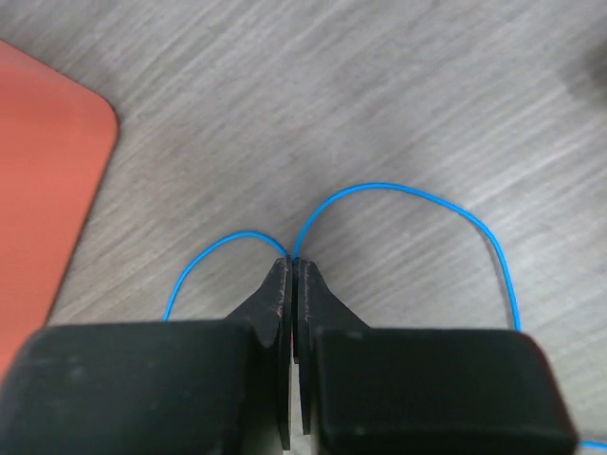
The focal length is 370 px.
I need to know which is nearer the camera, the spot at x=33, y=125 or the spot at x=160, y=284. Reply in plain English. Comparing how far the spot at x=33, y=125 and the spot at x=160, y=284 are from the camera, the nearer is the spot at x=33, y=125.
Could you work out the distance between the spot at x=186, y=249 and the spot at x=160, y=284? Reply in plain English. The distance separating the spot at x=186, y=249 and the spot at x=160, y=284 is roughly 21 mm.
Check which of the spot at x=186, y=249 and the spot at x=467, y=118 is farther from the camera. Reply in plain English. Depth comparison of the spot at x=186, y=249 and the spot at x=467, y=118: the farther is the spot at x=186, y=249.
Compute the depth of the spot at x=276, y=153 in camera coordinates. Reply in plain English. The camera sees the spot at x=276, y=153 at a depth of 149 mm.
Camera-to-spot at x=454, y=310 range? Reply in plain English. Judging by eye, the spot at x=454, y=310 is 143 mm from the camera.
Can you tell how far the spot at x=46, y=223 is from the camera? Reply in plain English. The range from the camera to the spot at x=46, y=223 is 145 mm.
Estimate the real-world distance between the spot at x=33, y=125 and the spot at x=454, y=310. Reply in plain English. The estimated distance from the spot at x=454, y=310 to the spot at x=33, y=125 is 161 mm.
